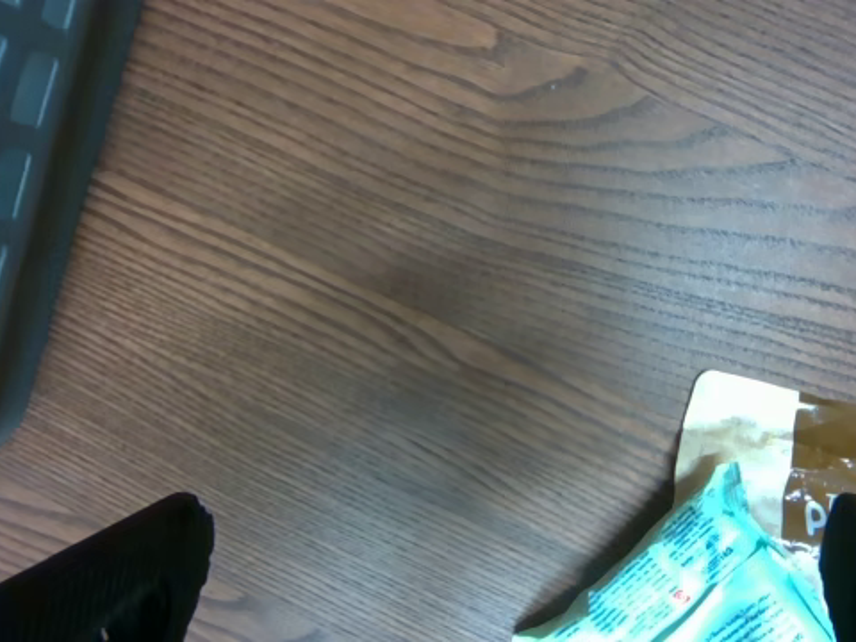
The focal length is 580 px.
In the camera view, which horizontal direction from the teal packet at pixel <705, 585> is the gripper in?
Left.
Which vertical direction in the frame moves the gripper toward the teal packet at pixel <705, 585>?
Down.
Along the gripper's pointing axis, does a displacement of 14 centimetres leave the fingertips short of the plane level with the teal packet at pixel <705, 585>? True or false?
False.
